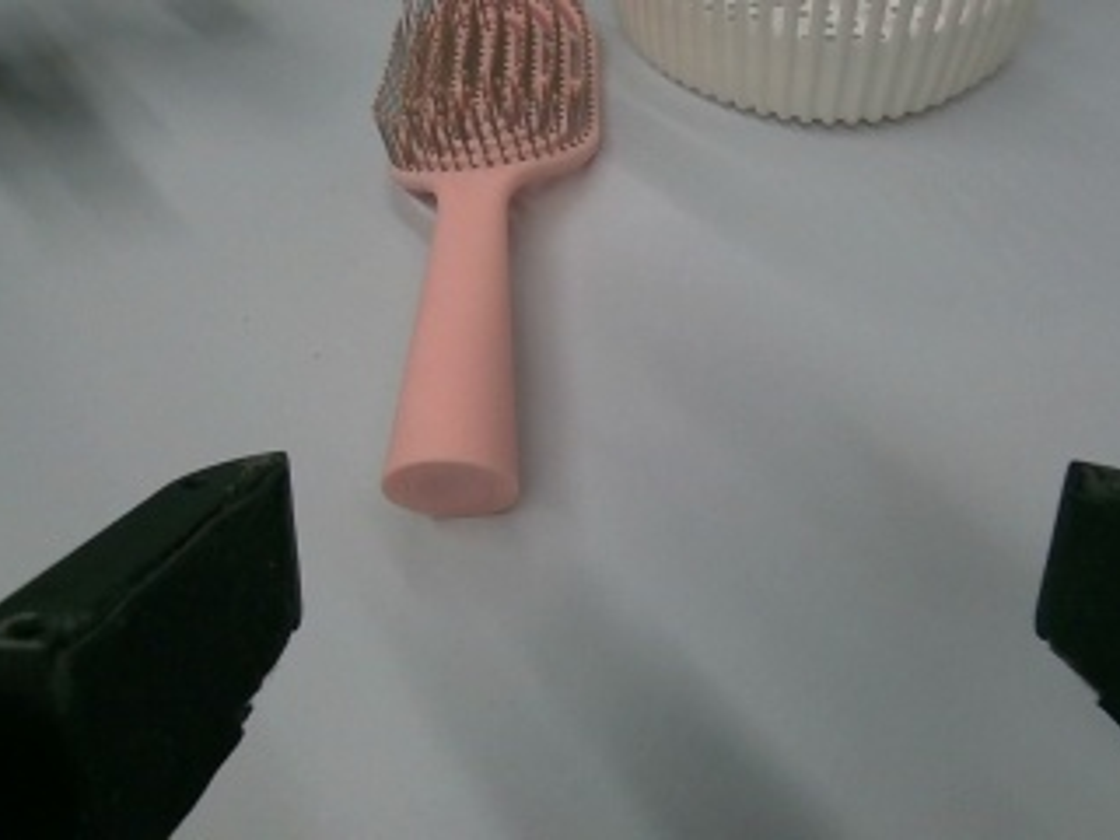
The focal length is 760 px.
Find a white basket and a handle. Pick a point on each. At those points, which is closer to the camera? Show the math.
White basket: pixel (799, 61), depth ≈ 22.9 cm
Handle: pixel (453, 449), depth ≈ 16.2 cm
Comparison: 16.2 < 22.9
Closer: handle
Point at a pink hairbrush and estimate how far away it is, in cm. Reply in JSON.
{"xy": [484, 103], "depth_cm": 25.2}
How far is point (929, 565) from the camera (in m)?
0.166
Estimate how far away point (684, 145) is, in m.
0.253
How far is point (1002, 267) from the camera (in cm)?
20.9
